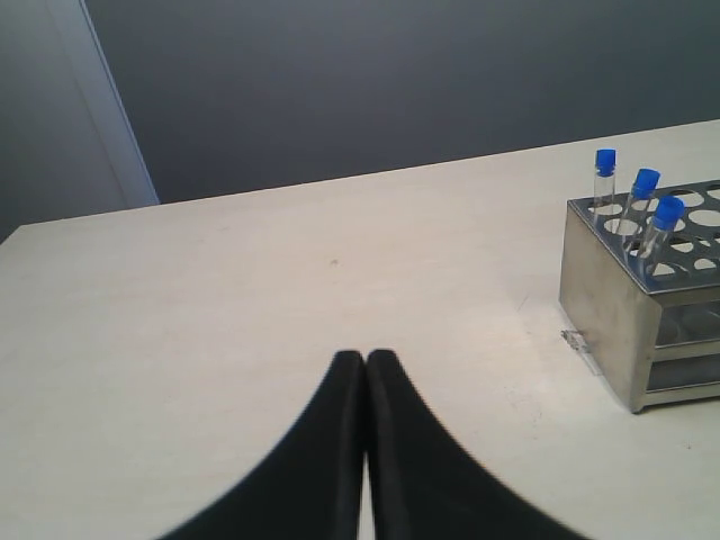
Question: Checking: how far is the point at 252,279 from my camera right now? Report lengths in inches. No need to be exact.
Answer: It's roughly 21 in from the lens.

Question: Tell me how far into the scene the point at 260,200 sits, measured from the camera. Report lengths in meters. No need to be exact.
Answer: Roughly 0.69 m.

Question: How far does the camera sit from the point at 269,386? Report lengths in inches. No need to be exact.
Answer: About 16 in from the camera.

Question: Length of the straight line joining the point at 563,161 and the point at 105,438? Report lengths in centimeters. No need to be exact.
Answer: Roughly 56 cm.

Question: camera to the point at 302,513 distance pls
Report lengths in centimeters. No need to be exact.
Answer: 6 cm from the camera.

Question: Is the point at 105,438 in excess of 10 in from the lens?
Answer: yes

